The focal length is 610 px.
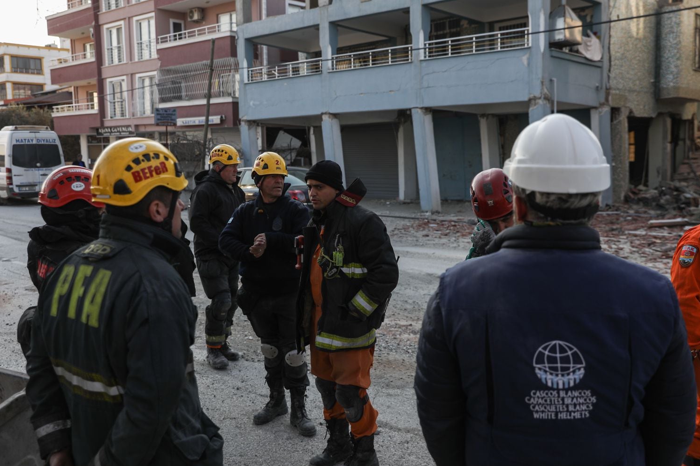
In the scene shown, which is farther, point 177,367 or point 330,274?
point 330,274

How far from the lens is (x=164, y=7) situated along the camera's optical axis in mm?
29171

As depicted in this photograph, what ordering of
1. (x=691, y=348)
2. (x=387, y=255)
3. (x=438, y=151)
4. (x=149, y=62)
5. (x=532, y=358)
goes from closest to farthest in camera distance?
(x=532, y=358)
(x=691, y=348)
(x=387, y=255)
(x=438, y=151)
(x=149, y=62)

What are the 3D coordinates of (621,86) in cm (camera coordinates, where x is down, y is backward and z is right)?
(-483, -2016, 899)

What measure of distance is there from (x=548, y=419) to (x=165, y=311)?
1250 millimetres

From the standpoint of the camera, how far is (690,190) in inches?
783

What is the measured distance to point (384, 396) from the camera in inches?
197

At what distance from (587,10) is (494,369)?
21022 millimetres

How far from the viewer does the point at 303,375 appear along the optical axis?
456 cm

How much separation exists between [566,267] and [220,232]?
4700 mm

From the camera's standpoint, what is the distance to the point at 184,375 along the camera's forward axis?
82.8 inches

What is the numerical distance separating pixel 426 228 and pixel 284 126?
13082 millimetres

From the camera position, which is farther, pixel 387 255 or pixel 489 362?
pixel 387 255

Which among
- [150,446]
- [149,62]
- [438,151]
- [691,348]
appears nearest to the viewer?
[150,446]

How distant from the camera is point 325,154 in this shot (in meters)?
22.3

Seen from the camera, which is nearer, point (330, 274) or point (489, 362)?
point (489, 362)

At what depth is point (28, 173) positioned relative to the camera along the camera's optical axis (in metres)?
22.1

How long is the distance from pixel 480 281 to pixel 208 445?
48.2 inches

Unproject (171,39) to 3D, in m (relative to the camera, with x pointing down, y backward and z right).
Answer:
(-9.37, -29.57, -8.67)

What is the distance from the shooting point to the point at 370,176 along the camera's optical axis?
2513 cm

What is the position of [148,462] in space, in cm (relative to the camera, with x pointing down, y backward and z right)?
(79, -210, -70)

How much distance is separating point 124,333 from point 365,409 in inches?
83.9

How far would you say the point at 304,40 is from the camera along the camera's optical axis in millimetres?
24882
